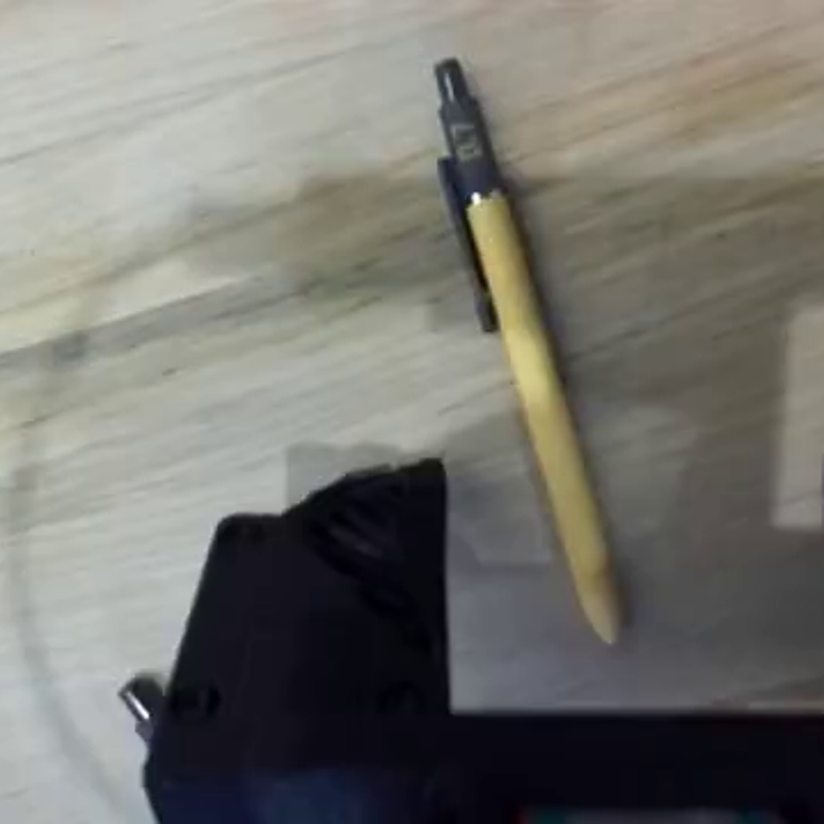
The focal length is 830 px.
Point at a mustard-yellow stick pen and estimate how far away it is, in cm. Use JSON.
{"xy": [529, 376], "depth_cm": 20.1}
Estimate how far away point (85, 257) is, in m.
0.214
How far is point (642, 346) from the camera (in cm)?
20.8
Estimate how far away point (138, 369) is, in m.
0.216
